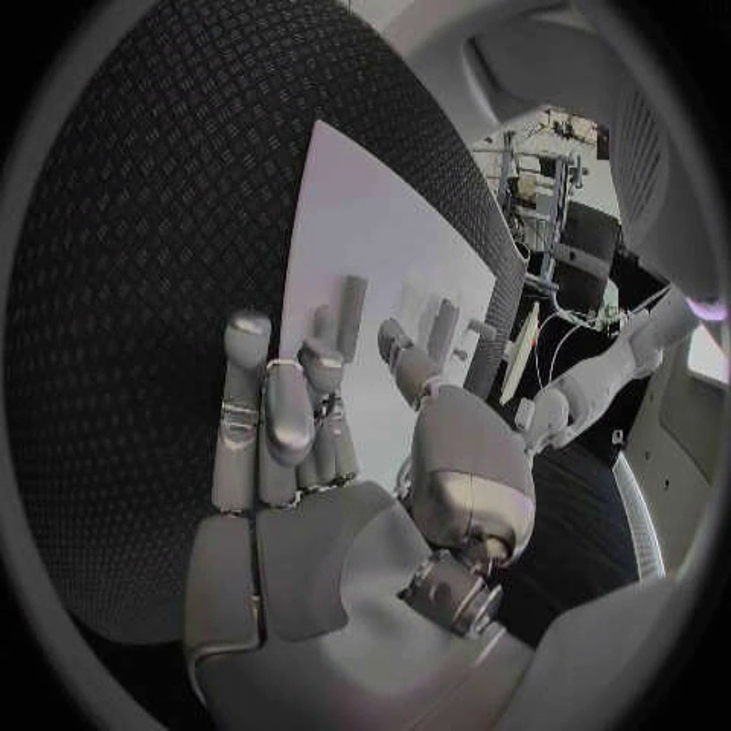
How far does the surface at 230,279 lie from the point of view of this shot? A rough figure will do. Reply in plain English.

Depth: 97 millimeters.

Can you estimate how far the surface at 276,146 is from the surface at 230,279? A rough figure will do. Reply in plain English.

It's about 66 millimeters.

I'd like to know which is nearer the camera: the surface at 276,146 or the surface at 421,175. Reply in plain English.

The surface at 276,146 is nearer the lens.

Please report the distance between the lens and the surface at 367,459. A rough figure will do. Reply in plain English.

241 millimeters or so.

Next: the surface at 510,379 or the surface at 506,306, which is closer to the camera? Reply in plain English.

The nearer one is the surface at 506,306.

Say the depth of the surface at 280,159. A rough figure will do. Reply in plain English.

It's 88 millimeters away.

